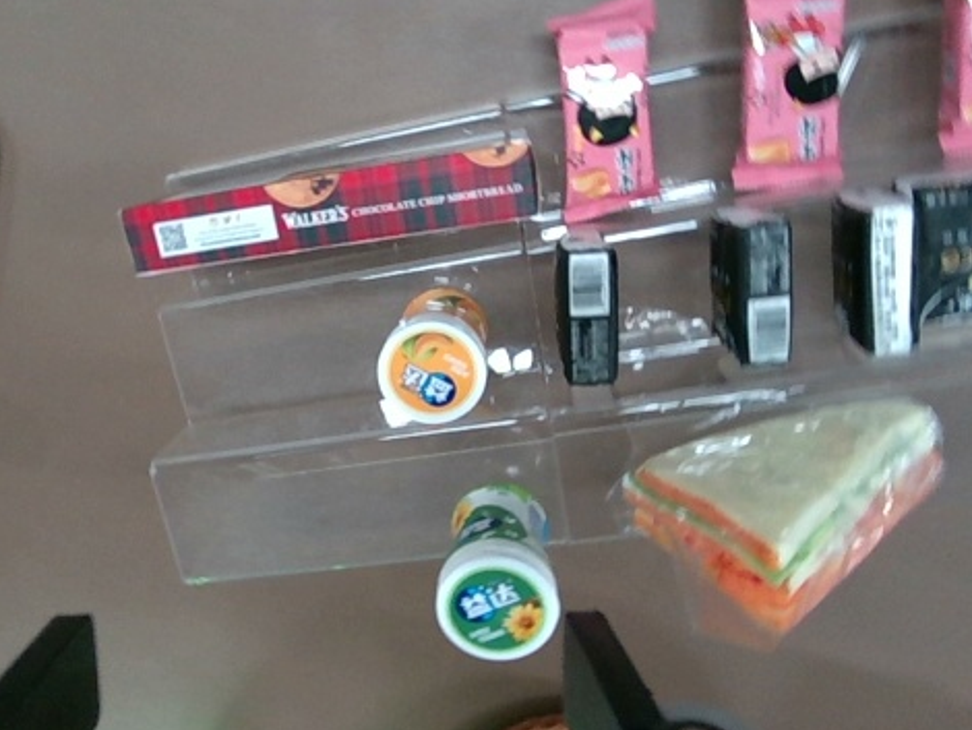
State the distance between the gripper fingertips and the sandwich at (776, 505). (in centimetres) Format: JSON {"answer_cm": 24.1}
